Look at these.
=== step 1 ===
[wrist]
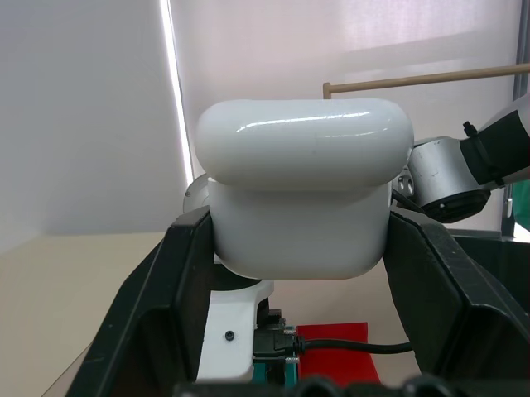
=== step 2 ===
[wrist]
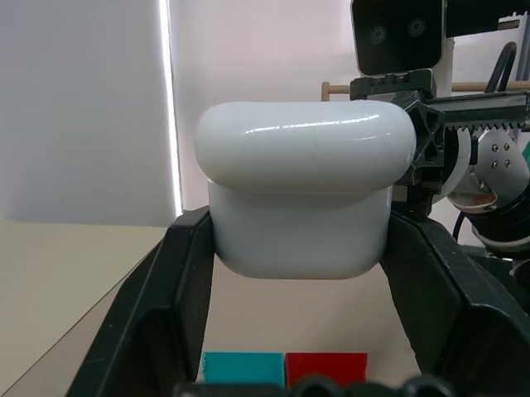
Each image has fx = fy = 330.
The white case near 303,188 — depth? Approx. 77 mm
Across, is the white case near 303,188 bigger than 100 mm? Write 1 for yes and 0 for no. 0
